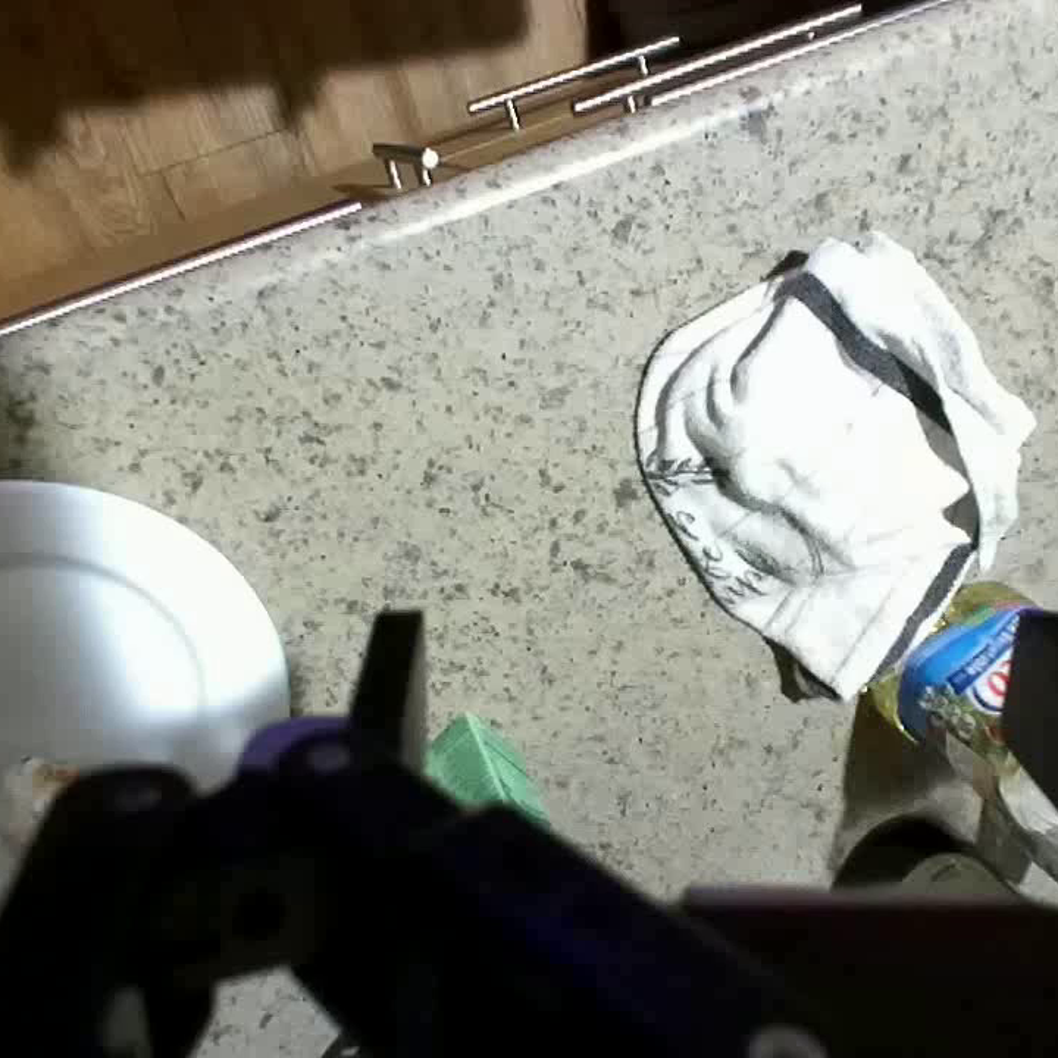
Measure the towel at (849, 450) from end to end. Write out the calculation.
True size: about 16.7 cm
Endpoints: (694, 565), (981, 355)
Apparent size = sqrt((981 - 694)^2 + (565 - 355)^2) = 356 px
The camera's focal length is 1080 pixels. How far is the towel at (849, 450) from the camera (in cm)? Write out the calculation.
Depth = focal length * true size / apparent size = 1080 * 16.7 / 356 = 50.7 cm
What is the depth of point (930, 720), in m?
0.564
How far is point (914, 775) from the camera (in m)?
0.652
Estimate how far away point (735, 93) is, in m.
0.489
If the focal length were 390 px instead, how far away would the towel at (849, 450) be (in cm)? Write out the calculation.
Depth = focal length * true size / apparent size = 390 * 16.7 / 356 = 18.3 cm
